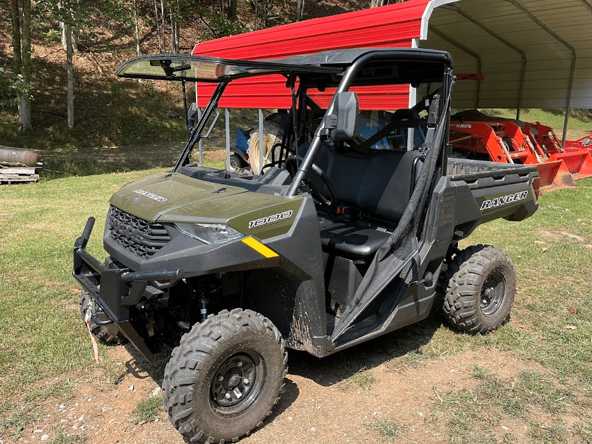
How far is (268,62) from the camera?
3132 mm

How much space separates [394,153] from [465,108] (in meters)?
14.1

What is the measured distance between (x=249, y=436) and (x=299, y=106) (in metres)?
2.62

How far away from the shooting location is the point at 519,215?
4.94 m

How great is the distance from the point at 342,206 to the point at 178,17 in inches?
720

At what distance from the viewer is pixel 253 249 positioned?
2.91 m

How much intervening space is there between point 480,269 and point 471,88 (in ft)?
45.4

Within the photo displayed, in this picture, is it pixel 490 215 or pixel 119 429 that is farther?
pixel 490 215

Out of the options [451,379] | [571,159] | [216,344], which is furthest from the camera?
[571,159]

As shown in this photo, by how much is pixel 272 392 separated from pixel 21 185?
10152 mm

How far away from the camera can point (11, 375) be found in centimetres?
369

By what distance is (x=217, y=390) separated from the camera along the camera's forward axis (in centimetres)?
301

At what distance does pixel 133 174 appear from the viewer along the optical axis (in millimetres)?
13227

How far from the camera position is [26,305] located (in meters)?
4.79

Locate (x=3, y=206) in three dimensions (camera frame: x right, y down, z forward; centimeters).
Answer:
(-507, -28, 904)

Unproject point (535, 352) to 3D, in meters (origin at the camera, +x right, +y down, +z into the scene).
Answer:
(1.88, 1.02, 4.12)

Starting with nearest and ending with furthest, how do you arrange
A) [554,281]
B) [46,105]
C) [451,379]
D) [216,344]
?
1. [216,344]
2. [451,379]
3. [554,281]
4. [46,105]

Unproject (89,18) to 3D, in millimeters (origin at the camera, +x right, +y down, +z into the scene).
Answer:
(-5516, -5434, 13880)

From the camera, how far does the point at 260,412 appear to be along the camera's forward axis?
3123 mm

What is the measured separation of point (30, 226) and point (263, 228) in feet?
19.7

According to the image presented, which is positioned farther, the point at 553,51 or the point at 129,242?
the point at 553,51

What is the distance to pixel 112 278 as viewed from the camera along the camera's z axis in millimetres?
2921

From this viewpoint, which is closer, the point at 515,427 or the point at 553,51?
the point at 515,427
